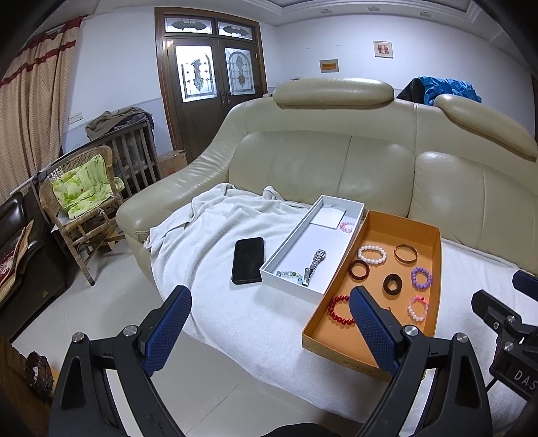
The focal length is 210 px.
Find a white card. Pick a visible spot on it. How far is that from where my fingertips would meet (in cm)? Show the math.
Where the fingertips would meet: at (268, 285), depth ≈ 13.1 cm
White card: at (328, 216), depth ≈ 57.3 cm
Ahead = object depth - fingertip depth = 57.3 - 13.1 = 44.2 cm
Right of the fingertips ≈ 16.8 cm
Down from the fingertips ≈ -7.7 cm
Total distance = sqrt(ahead^2 + right^2 + down^2) = sqrt(44.2^2 + 16.8^2 + (-7.7)^2) = 47.9 cm
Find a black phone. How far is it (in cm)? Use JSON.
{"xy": [247, 259], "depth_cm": 47.5}
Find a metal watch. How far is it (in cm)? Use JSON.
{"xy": [313, 263], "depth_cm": 43.4}
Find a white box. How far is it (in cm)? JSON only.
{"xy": [278, 250], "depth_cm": 44.5}
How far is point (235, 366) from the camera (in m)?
0.632
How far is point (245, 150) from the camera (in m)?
0.826
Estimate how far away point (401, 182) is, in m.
0.528
